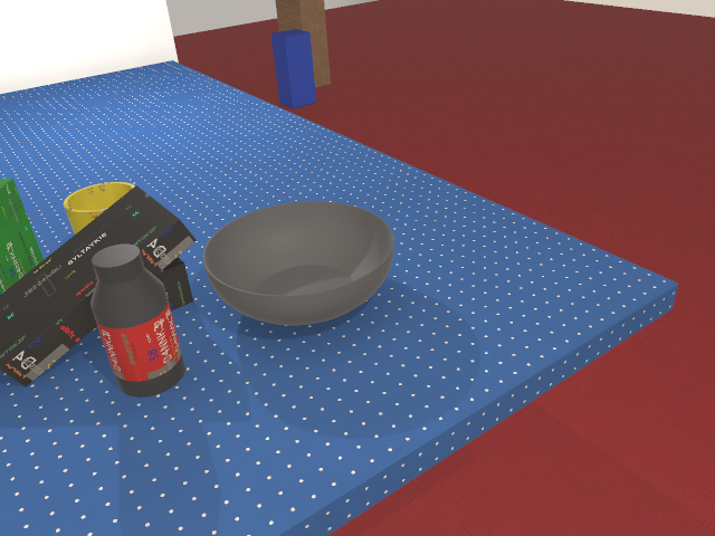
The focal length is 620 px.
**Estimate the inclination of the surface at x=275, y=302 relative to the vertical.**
2°

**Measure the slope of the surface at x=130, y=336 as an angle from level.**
90°

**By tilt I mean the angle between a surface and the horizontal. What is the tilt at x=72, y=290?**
23°

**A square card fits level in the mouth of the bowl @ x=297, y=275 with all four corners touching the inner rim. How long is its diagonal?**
5.9 inches

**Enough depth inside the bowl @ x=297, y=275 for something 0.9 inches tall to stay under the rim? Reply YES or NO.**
YES

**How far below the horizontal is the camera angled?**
32°

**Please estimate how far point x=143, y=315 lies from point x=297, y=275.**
6.7 inches

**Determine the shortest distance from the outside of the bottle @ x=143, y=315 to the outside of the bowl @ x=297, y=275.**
1.5 inches

